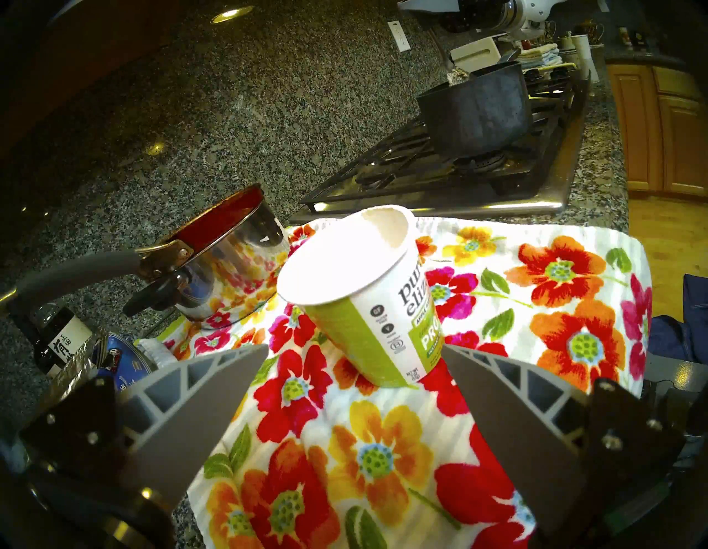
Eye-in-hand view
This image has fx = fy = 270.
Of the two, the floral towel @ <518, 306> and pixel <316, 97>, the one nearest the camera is the floral towel @ <518, 306>.
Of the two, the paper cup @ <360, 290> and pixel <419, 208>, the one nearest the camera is the paper cup @ <360, 290>.
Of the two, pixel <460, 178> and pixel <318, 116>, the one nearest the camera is pixel <460, 178>.
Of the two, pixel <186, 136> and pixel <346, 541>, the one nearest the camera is pixel <346, 541>.
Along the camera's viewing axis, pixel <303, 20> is 59.6 centimeters out.
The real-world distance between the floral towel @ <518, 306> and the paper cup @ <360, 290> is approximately 12.5 centimeters.
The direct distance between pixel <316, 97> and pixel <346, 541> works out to 81.8 centimeters.
